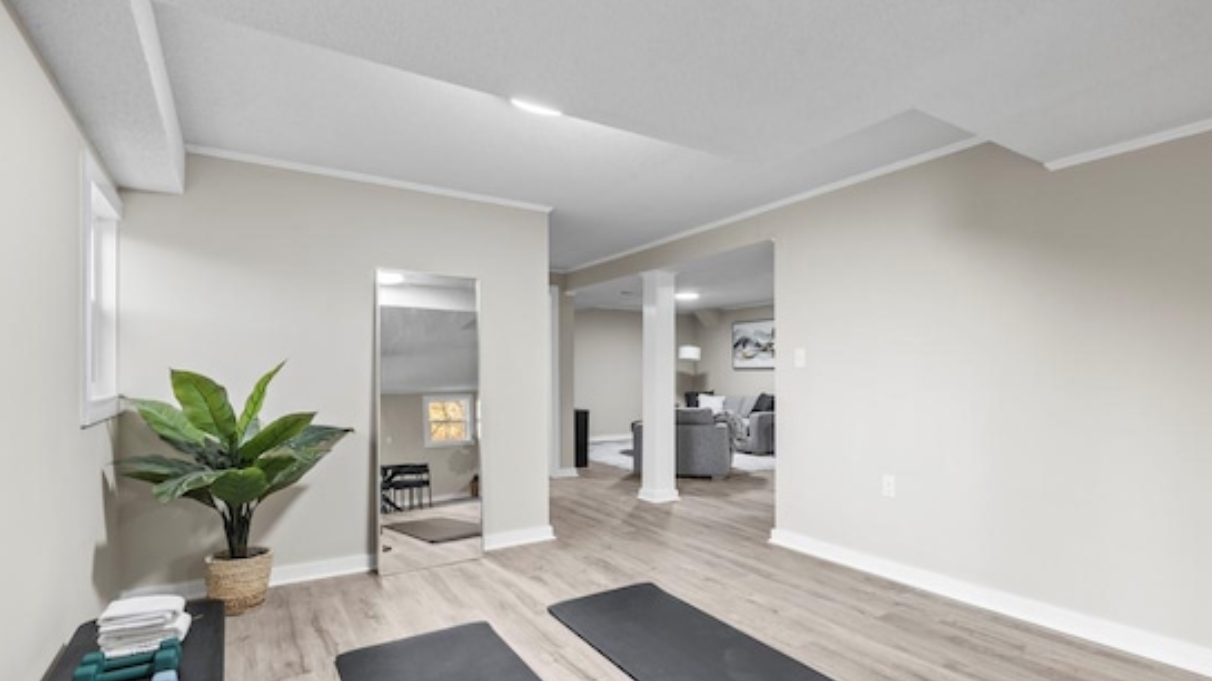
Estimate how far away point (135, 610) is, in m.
1.927
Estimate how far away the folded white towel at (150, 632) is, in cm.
187.7
